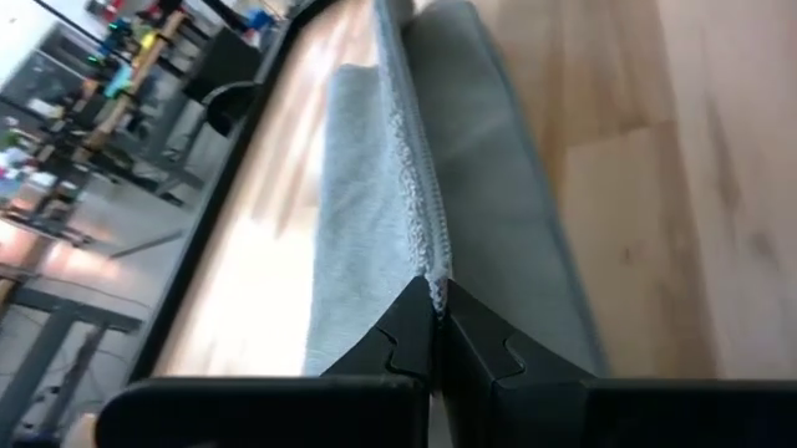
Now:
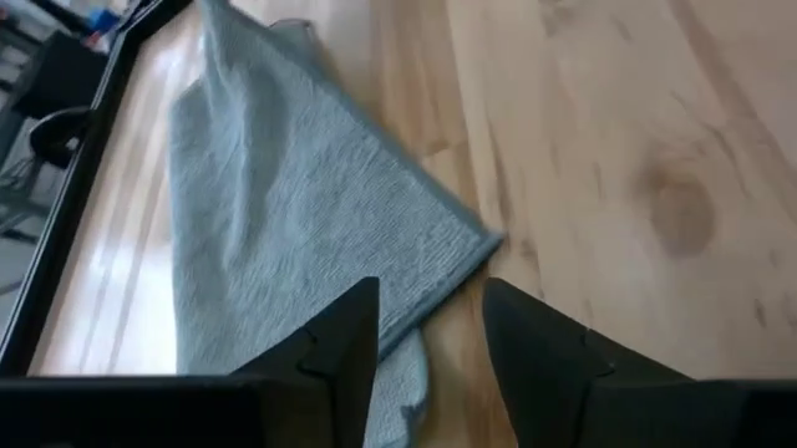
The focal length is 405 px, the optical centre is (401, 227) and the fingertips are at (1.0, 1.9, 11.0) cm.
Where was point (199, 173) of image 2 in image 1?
[354, 141]
